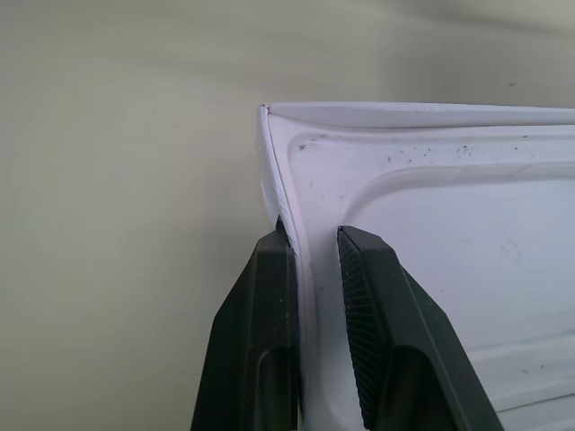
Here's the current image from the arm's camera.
**Taking pixel (250, 281) as the closer one, how much farther is pixel (528, 118)? A rough figure will do.**
Pixel (528, 118) sits 61mm further back.

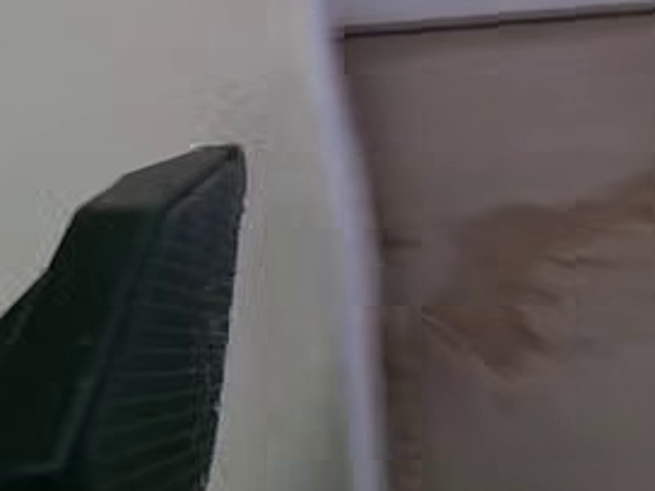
**Taking pixel (208, 419) as the closer one, how much farther is pixel (410, 463)? A rough figure will do.**
Pixel (410, 463) sits 40mm further back.

